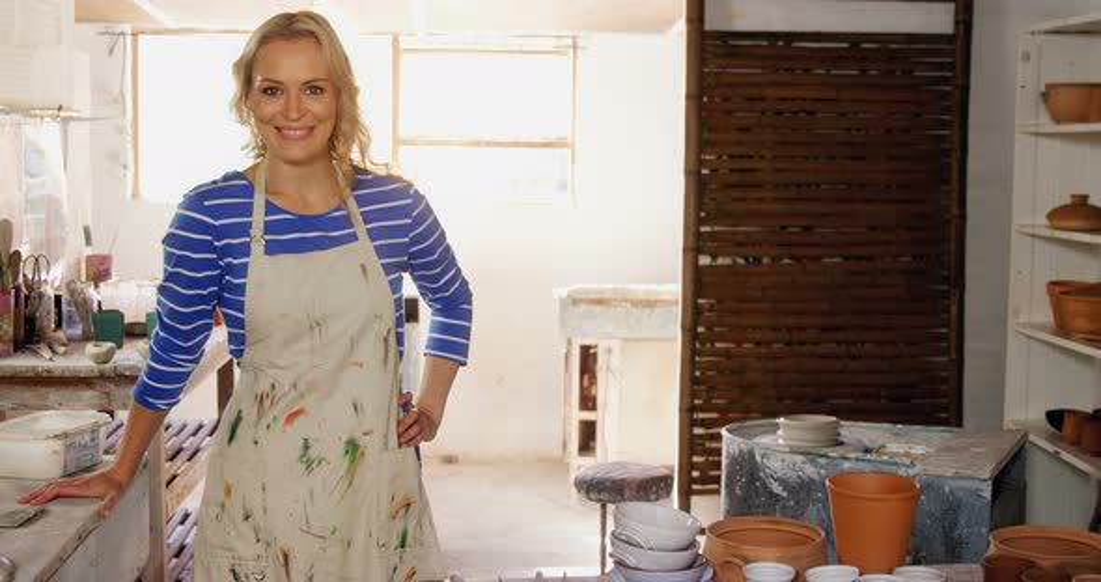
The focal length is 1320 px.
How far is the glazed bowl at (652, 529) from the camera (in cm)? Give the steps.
Edge pixels: (614, 526), (700, 526)
True span ~ 15.3 cm
Apparent span = 700 - 614 = 86 px
Depth = focal length * true span / apparent span = 1320 * 15.3 / 86 = 234.8 cm
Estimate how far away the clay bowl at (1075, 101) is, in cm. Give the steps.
Edge pixels: (1043, 103), (1100, 103)
True span ~ 19.2 cm
Apparent span = 1100 - 1043 = 57 px
Depth = focal length * true span / apparent span = 1320 * 19.2 / 57 = 444.6 cm
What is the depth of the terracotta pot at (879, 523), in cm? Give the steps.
Edge pixels: (873, 471), (873, 573)
True span ~ 19.5 cm
Apparent span = 573 - 471 = 102 px
Depth = focal length * true span / apparent span = 1320 * 19.5 / 102 = 252.4 cm
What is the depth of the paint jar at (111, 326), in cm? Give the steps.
Edge pixels: (118, 309), (118, 347)
True span ~ 13.6 cm
Apparent span = 347 - 309 = 38 px
Depth = focal length * true span / apparent span = 1320 * 13.6 / 38 = 472.4 cm
